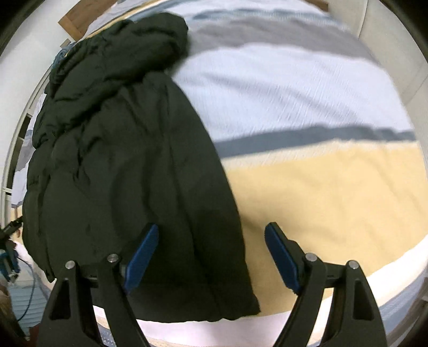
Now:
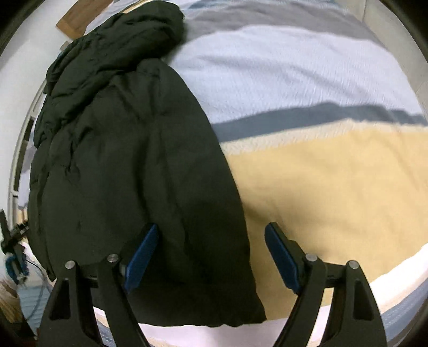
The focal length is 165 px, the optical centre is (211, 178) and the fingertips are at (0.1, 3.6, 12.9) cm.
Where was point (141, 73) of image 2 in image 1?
[148, 86]
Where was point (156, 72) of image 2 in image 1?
[163, 89]
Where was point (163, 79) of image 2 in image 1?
[170, 97]
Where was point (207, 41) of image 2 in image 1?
[210, 57]
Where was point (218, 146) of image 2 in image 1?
[219, 162]
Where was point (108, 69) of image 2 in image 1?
[115, 78]
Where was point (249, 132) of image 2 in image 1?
[246, 150]
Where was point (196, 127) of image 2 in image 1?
[199, 143]
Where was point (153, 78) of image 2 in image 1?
[160, 94]
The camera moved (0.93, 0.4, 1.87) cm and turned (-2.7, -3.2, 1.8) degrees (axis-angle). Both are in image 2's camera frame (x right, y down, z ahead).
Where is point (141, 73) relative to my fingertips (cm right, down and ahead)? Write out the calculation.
Same point in image 1: (148, 86)
Lens distortion: too large to triangulate
Depth by eye: about 14.3 cm
Right of the camera: about -7.8 cm
Down from the camera: about -11.8 cm
Offset = (right, down, depth) - fingertips = (-7.8, -11.8, 14.3) - (0.1, 3.6, 12.9) = (-7.9, -15.4, 1.4) cm
If I closed now, would that point be between the fingertips? no
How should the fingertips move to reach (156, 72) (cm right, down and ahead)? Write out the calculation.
Same point in image 1: (163, 89)
Lens distortion: too large to triangulate
Depth by eye: about 14.5 cm
Right of the camera: about -6.0 cm
Down from the camera: about -11.6 cm
Offset = (right, down, depth) - fingertips = (-6.0, -11.6, 14.5) - (0.1, 3.6, 12.9) = (-6.1, -15.2, 1.6) cm
If I closed now, would that point be between the fingertips? no
